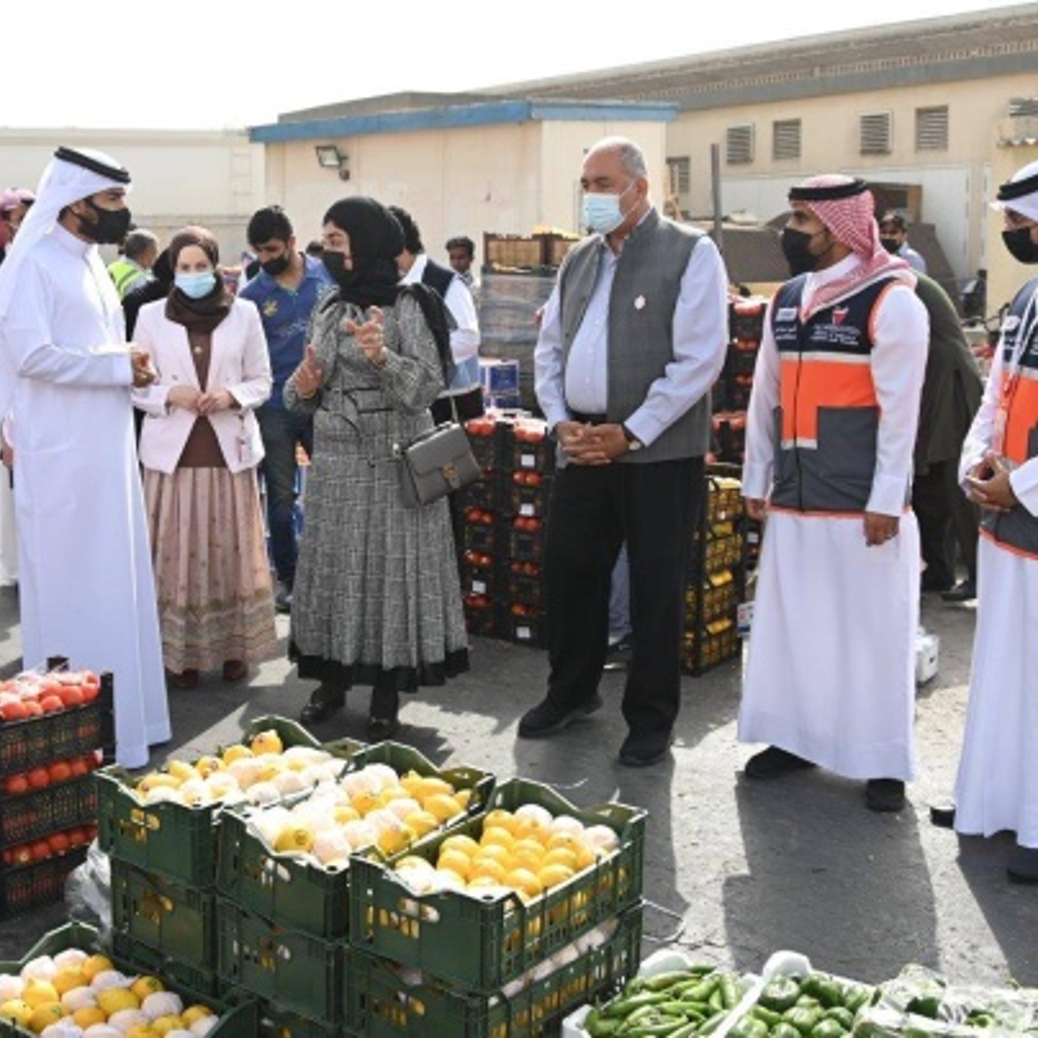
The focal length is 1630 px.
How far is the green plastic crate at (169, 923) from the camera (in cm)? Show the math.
Opposite edges: (112, 860), (212, 972)
Physical span: about 40.9 cm
Span in the image = sqrt((212 - 112)^2 + (972 - 860)^2) = 150 px
Depth = focal length * physical span / span in the image = 1630 * 40.9 / 150 = 444.4 cm
